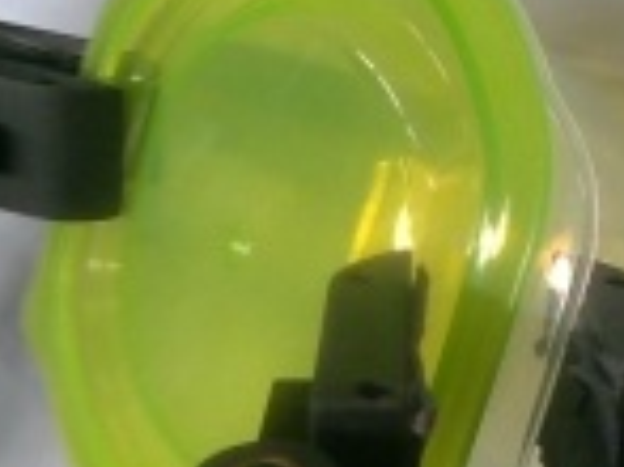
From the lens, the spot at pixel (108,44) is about 16 cm away.
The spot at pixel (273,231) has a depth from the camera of 12 cm.
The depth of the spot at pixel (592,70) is 17 cm.
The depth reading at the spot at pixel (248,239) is 12 cm.
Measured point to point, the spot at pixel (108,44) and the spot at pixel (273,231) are 6 cm apart.
